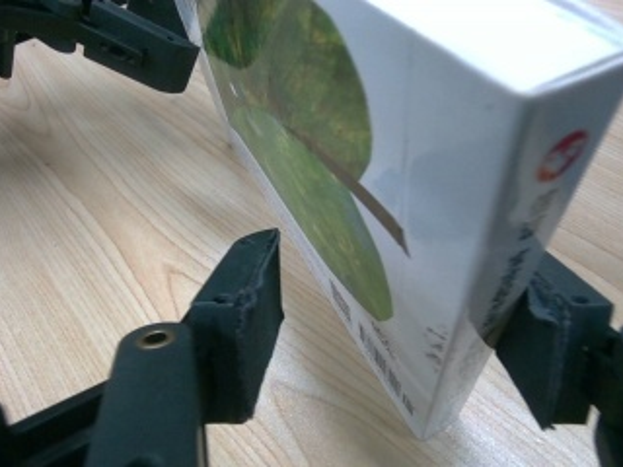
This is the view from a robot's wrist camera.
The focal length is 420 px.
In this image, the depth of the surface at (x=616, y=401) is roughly 6.1 cm.
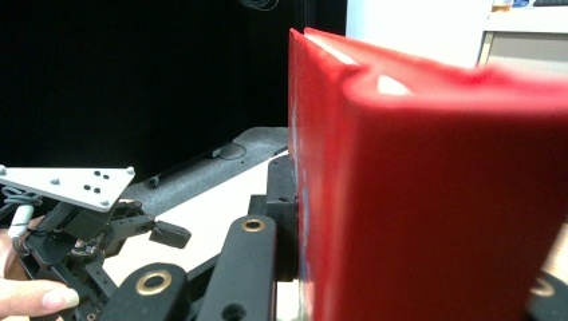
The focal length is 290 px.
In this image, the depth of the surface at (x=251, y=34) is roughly 152.8 cm.
